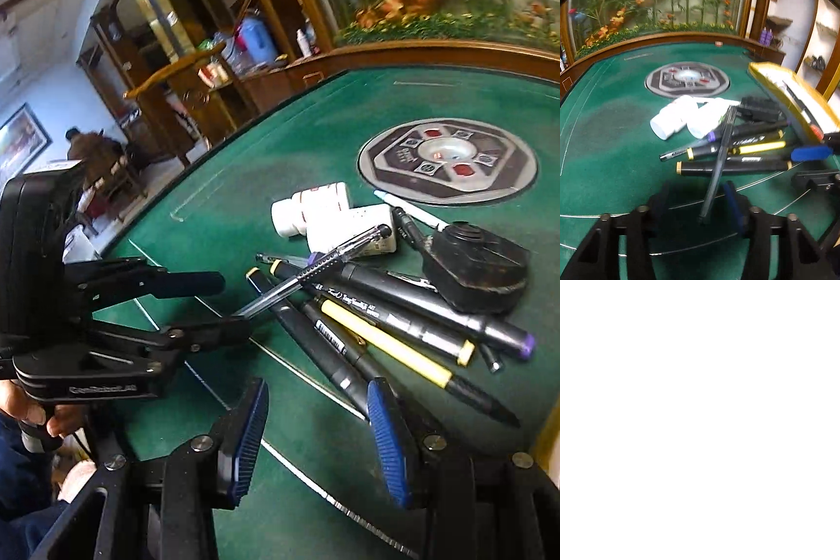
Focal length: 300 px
The point at [527, 255] lies at roughly 5.0 inches from the camera.
The distance from the camera to the point at [220, 172] is 17.2 inches.
The round grey control panel at [447, 160] has a depth from the camera of 9.7 inches.
Straight-line distance, the point at [527, 255] to the point at [145, 419]: 11.1 inches.
The point at [439, 390] sits 5.1 inches from the camera.
Measured point to point, the round grey control panel at [447, 160] and the point at [220, 172] are 12.6 inches apart.
In camera coordinates, the point at [544, 189] has a depth of 6.9 inches.
The estimated distance from the point at [340, 493] to the point at [544, 189] is 11.0 inches.
